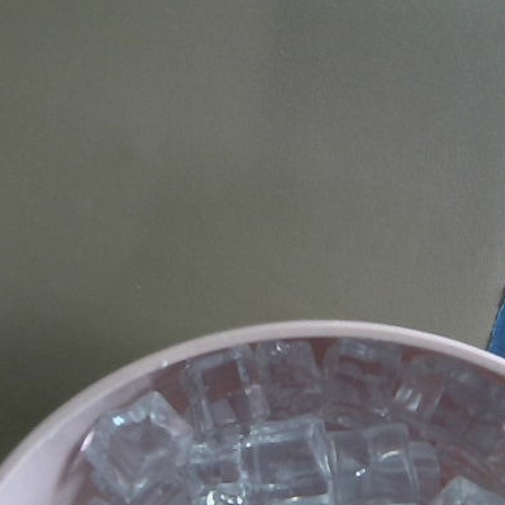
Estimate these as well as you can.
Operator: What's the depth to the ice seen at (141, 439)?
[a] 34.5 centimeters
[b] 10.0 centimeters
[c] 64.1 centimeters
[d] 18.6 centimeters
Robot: d
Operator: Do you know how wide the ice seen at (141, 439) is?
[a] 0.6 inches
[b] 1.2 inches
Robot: b
